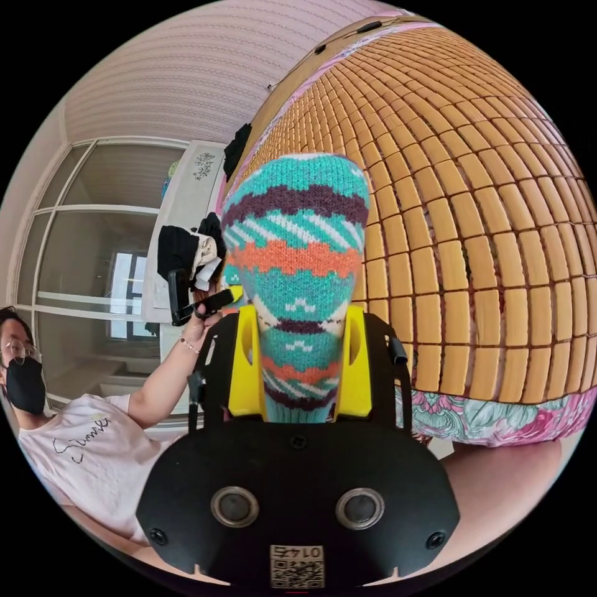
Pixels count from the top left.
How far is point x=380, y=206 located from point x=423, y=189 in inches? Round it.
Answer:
My estimate is 2in.
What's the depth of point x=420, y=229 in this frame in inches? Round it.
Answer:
I'd estimate 5in.
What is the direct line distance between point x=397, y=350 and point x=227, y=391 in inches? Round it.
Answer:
The distance is about 3in.
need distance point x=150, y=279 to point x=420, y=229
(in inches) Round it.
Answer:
Just about 58in.
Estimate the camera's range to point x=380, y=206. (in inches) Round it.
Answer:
Estimated at 6in.
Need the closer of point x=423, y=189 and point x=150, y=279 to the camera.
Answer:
It's point x=423, y=189.
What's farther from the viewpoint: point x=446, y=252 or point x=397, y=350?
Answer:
Point x=446, y=252 is deeper.
